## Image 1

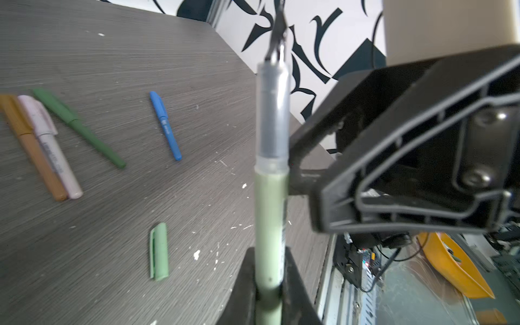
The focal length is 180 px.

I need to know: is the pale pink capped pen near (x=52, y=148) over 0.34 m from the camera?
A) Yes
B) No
B) No
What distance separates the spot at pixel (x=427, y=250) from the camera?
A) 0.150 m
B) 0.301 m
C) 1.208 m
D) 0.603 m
D) 0.603 m
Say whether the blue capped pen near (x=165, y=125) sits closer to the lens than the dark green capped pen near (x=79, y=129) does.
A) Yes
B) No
B) No
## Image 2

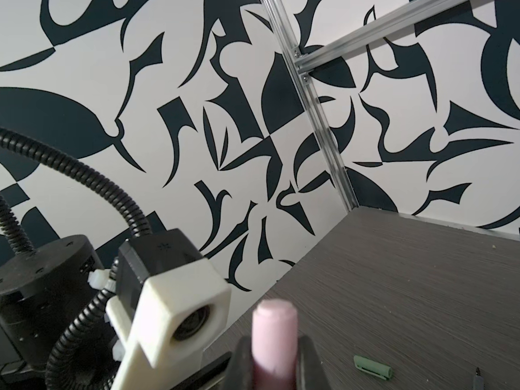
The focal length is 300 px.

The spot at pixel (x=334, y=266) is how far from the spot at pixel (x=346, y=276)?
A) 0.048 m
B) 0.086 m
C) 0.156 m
A) 0.048 m
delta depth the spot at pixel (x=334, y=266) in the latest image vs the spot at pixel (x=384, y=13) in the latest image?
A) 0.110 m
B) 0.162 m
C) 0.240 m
B) 0.162 m
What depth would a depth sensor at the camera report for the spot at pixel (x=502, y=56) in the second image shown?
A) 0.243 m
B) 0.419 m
B) 0.419 m
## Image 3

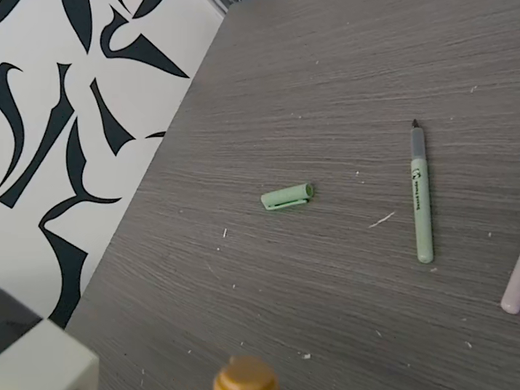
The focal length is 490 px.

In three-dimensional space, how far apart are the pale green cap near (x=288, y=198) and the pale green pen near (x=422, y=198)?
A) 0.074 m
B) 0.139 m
B) 0.139 m
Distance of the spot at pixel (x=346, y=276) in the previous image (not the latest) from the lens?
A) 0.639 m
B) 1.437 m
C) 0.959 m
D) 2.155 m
A) 0.639 m
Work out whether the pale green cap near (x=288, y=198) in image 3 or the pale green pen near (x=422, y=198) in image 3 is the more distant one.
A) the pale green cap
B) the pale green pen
A) the pale green cap
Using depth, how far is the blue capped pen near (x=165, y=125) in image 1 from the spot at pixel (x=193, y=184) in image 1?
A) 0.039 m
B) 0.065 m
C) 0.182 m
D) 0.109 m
D) 0.109 m
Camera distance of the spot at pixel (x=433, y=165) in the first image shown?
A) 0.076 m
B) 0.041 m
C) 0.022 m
A) 0.076 m
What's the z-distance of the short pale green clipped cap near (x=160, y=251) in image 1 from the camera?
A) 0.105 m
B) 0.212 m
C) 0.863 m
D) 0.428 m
B) 0.212 m
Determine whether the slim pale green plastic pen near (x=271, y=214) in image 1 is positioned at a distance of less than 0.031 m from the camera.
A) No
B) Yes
A) No
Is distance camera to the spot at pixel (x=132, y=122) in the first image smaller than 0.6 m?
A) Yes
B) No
A) Yes
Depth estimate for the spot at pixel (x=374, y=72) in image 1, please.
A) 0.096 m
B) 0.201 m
A) 0.096 m
